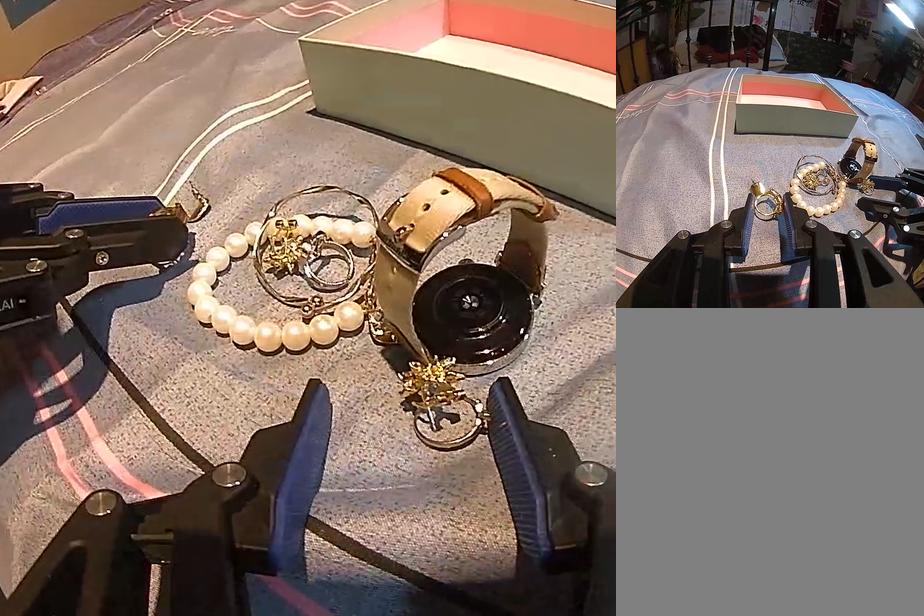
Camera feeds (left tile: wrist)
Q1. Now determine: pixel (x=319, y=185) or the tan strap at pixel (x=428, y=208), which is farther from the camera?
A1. pixel (x=319, y=185)

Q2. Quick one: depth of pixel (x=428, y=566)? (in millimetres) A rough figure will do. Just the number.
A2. 90

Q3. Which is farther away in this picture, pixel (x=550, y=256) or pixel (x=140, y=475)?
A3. pixel (x=550, y=256)

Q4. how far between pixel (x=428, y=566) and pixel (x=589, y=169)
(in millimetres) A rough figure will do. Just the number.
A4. 148

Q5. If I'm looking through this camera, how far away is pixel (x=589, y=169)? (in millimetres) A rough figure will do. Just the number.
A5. 139

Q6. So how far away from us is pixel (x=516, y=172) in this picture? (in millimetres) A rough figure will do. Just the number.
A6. 169

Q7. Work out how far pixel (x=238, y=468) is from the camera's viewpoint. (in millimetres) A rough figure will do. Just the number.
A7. 82

